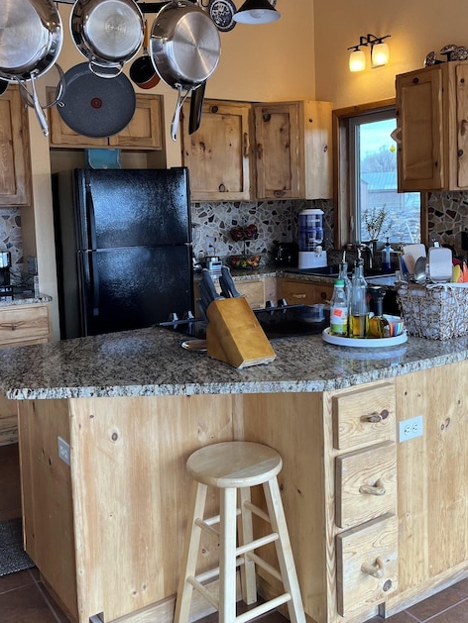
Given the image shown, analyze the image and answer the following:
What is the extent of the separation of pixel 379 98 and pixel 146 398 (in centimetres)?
340

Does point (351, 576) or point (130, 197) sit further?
point (130, 197)

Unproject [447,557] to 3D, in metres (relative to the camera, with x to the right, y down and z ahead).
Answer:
(0.77, 0.89, 2.47)

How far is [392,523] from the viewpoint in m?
2.25

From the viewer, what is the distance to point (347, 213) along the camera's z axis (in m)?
5.21

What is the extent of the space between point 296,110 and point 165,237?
1.57m

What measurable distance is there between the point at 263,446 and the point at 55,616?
3.27 feet

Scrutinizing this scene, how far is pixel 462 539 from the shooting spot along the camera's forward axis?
250cm

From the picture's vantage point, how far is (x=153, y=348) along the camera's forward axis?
2.45 m

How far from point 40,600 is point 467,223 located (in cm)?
330

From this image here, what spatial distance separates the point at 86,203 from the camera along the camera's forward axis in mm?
3917

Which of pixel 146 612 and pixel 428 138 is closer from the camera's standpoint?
pixel 146 612

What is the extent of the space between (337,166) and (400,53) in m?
0.96

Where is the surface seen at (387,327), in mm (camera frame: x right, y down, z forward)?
(536, 54, 2345)

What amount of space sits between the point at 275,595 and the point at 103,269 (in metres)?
2.23

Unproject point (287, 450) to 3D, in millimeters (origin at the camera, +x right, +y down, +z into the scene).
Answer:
(176, 459, 2250)

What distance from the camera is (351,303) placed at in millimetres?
2384

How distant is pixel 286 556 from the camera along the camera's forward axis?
216 centimetres

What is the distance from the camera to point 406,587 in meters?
2.38

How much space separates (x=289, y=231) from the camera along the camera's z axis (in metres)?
5.67

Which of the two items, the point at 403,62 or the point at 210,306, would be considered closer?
the point at 210,306
